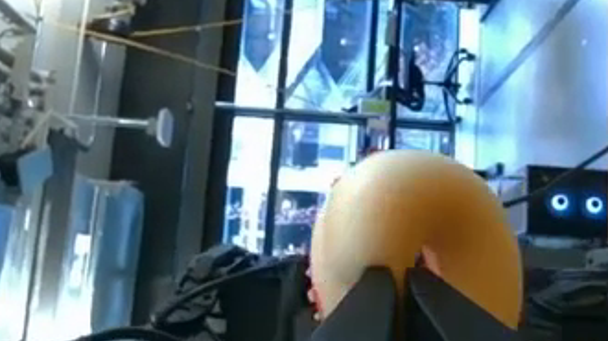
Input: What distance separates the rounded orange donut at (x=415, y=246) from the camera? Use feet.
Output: 0.4
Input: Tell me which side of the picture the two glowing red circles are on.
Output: The two glowing circles are blue, not red, and they are on the right side.
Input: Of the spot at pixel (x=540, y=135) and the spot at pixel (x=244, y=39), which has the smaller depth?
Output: spot at pixel (x=540, y=135)
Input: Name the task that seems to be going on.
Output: Picking up or holding a toy donut
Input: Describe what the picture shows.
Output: A dark gripper is at a rounded yellow-orange donut-like object in a cluttered room, with tall bright windows behind it and a dark box with two glowing circles on the right.
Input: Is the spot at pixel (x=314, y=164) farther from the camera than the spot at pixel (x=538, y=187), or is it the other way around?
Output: spot at pixel (x=314, y=164)
